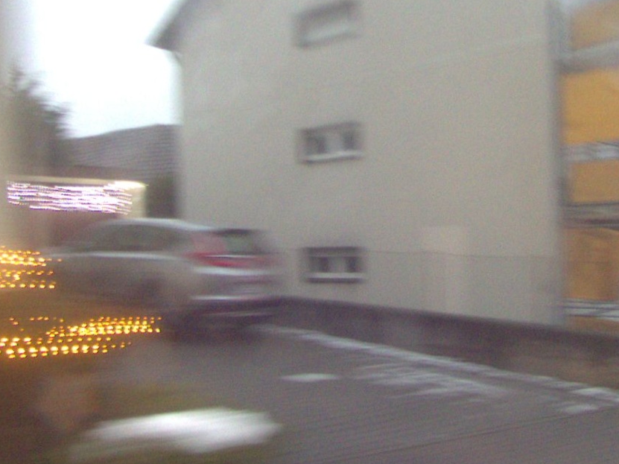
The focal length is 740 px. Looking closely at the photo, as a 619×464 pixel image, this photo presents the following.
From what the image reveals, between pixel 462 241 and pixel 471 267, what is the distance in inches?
21.8

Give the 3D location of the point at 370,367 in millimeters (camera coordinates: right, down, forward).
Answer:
(726, 1544, 8673)

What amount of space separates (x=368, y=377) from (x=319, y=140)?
453 inches

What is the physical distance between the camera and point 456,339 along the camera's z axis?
9.88 meters

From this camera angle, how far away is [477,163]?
15164mm

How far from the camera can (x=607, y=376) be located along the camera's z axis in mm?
8432

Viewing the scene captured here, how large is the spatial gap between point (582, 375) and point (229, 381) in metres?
4.18

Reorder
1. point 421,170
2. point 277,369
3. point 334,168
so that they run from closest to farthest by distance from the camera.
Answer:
point 277,369 → point 421,170 → point 334,168

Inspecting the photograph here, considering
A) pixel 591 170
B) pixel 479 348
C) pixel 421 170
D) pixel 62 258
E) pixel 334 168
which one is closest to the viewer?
pixel 479 348

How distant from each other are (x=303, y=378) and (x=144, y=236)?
14.0ft

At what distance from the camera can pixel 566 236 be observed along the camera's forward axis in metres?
14.3

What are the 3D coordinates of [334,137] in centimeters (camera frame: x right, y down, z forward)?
(63, -219, 1798)

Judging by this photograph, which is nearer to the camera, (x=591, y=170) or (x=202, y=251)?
(x=202, y=251)

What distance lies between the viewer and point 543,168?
14235 mm

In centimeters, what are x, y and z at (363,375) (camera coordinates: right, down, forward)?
(60, 154, 815)

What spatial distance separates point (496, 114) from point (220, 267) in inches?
295

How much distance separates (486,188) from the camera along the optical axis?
1505cm

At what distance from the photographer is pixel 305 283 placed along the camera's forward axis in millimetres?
18401

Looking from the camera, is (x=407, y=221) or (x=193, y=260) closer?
(x=193, y=260)

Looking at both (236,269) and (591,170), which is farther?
(591,170)

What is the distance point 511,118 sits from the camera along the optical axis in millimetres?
14680

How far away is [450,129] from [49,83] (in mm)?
9995

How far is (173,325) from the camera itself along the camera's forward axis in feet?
33.1
